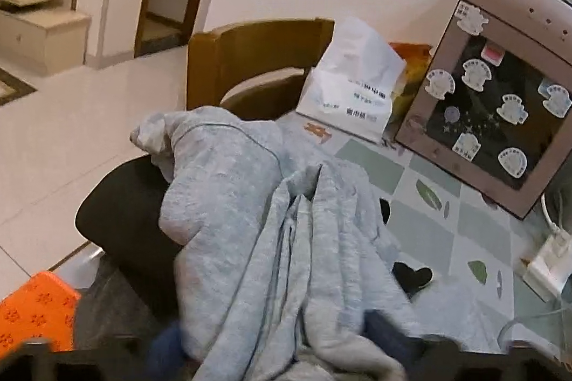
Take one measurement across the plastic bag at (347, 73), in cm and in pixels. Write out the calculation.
True size ≈ 12.8 cm
Edge pixels: (318, 62), (393, 91)
Size in pixels = √((393 - 318)² + (91 - 62)²) = 80 px
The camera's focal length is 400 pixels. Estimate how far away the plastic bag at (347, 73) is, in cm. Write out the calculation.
Distance from the camera = focal length × true size / size in pixels = 400 × 12.8 / 80 = 64.0 cm
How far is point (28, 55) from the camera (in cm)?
204.4
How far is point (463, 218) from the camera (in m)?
0.531
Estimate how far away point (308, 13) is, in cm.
84.2
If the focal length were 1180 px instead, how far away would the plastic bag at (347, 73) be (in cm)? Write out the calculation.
Distance from the camera = focal length × true size / size in pixels = 1180 × 12.8 / 80 = 188.8 cm
